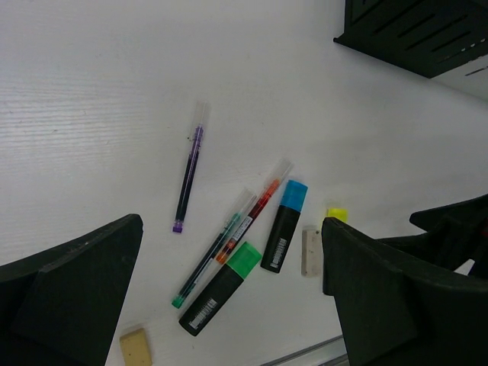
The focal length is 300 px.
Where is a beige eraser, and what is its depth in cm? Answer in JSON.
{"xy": [134, 346], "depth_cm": 26.8}
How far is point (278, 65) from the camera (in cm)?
36.5
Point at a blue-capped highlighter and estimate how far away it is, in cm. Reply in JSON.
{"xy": [287, 217], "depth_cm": 33.4}
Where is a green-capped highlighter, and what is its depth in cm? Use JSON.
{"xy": [232, 274], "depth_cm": 30.4}
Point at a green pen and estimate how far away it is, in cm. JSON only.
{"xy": [246, 200], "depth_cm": 33.3}
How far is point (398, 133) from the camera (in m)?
0.430
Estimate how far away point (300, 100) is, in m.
0.372
